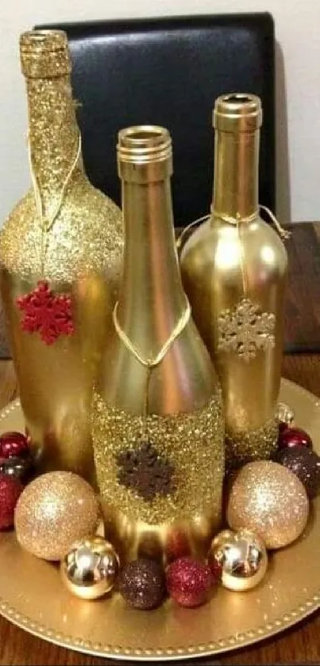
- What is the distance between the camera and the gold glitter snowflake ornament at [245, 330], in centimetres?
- ~88.3 centimetres.
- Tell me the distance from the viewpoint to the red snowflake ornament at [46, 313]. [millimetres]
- ~866 millimetres.
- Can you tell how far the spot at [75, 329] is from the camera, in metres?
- ~0.877 metres.
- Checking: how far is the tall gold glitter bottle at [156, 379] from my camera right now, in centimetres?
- ~81.6 centimetres.
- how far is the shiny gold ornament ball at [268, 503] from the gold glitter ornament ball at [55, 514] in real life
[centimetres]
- ~14.5 centimetres.
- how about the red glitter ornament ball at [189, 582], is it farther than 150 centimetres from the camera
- No.
